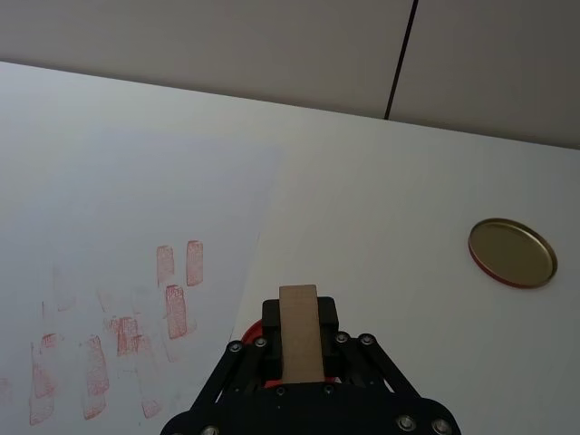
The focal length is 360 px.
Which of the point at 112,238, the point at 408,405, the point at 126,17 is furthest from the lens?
the point at 126,17

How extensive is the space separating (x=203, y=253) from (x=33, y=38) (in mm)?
385

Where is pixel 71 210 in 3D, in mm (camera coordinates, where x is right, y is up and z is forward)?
(-210, 6, 336)

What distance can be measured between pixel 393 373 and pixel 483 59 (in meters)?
0.367

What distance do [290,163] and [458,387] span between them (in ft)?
0.833

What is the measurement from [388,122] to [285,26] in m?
0.160

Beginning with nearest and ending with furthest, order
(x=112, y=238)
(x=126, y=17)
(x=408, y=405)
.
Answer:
(x=408, y=405) → (x=112, y=238) → (x=126, y=17)

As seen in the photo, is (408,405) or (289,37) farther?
(289,37)

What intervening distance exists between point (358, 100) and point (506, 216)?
20.7 cm

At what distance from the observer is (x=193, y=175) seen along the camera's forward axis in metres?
0.367

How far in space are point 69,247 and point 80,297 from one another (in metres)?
0.052

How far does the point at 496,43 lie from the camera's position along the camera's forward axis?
356mm

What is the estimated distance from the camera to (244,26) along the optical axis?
39.3cm

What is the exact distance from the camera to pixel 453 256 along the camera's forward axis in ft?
1.081

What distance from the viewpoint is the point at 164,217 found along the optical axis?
337mm

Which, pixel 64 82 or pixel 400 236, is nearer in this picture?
pixel 400 236

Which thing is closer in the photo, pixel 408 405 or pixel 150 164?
pixel 408 405

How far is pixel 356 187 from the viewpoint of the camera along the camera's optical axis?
1.211ft

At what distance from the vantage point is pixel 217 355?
269 millimetres

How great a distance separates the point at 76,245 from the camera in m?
0.315

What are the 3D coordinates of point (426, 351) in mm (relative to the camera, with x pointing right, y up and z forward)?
(105, -104, 276)

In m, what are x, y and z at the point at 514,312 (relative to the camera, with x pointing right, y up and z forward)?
(0.186, -0.079, 0.295)

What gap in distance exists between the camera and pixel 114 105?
426 mm
